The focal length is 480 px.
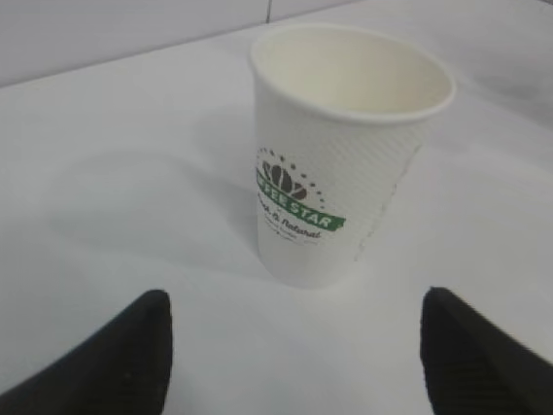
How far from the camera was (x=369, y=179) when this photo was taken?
7.90 inches

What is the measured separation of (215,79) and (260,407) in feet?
0.99

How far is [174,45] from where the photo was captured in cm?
49.2

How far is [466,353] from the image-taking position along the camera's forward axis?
0.09 metres

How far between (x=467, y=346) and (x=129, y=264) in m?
0.21

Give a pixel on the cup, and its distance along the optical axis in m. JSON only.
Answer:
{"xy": [338, 157], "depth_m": 0.187}

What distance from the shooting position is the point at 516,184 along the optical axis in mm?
379

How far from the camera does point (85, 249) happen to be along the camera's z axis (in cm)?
26.5

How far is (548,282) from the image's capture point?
30.3 centimetres

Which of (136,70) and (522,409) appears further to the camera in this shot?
(136,70)

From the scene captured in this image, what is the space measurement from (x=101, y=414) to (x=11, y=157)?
269 mm

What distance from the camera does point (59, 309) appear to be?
0.24 meters

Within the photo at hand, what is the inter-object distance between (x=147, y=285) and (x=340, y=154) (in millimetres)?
132

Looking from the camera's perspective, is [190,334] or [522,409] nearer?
[522,409]

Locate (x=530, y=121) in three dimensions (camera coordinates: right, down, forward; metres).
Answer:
(0.251, -0.085, 0.466)

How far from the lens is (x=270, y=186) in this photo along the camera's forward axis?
0.22 metres

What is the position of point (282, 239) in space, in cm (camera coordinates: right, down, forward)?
(0.3, 1.6, 24.5)

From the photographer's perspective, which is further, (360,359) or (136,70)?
(136,70)
